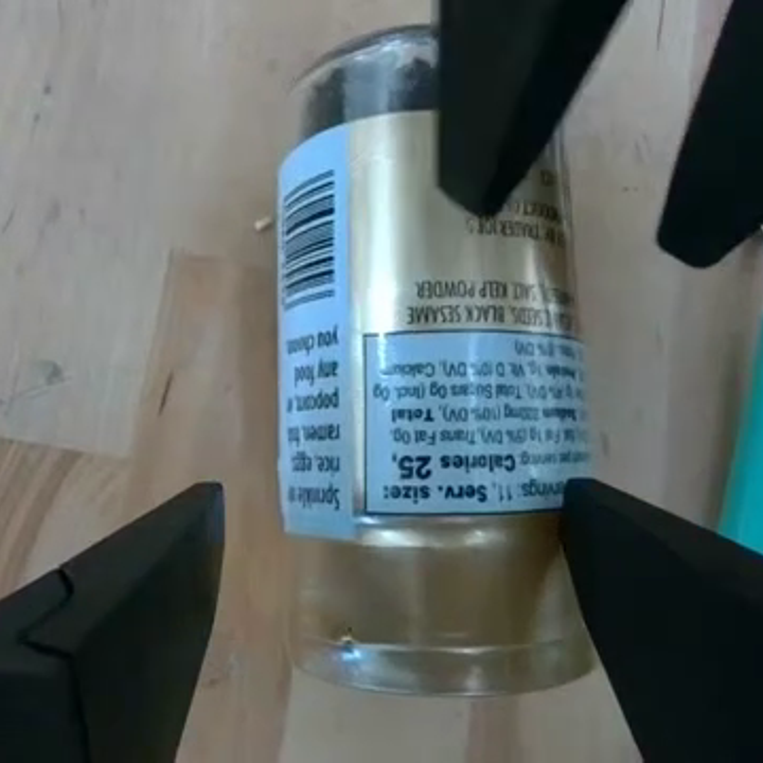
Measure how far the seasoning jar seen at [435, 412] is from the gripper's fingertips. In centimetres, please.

It measures 1.7 centimetres.

